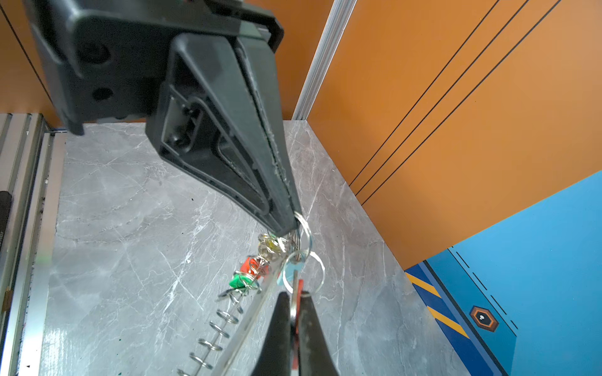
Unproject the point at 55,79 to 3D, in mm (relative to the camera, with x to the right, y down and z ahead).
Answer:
(-83, -33, 73)

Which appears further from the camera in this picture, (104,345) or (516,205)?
(516,205)

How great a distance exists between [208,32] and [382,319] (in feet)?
1.908

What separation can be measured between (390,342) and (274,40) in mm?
568

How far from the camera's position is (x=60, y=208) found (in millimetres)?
402

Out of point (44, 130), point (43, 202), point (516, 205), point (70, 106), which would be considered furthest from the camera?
point (44, 130)

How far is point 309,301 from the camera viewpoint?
8.6 cm

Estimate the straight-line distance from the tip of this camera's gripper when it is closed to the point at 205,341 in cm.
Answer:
35.6

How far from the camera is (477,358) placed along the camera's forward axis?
1.509ft

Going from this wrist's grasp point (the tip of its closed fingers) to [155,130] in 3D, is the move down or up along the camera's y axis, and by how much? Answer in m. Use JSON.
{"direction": "up", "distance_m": 0.073}

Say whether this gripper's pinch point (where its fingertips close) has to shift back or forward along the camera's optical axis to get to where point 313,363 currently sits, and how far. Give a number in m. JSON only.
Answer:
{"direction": "back", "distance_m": 0.035}

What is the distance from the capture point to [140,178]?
48.8cm

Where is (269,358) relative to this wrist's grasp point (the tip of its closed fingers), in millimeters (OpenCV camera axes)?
(-6, -2, -33)

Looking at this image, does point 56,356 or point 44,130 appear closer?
point 56,356

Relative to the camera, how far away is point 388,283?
54.1 cm

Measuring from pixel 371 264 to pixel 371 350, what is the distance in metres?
0.177

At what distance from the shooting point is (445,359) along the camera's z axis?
0.474m

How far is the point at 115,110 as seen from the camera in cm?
9.3

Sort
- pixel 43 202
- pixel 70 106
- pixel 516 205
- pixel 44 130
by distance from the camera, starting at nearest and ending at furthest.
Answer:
pixel 70 106 → pixel 516 205 → pixel 43 202 → pixel 44 130

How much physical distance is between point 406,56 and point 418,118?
5.59 inches

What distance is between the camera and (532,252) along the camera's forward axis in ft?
1.212

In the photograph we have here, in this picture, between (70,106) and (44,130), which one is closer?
(70,106)

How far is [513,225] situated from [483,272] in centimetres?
11.1

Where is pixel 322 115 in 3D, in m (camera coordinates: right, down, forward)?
(0.107, -0.224, 0.775)

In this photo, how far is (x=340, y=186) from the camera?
69.7 cm

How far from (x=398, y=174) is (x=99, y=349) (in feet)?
2.175

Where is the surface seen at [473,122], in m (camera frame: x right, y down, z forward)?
(0.351, -0.108, 0.412)
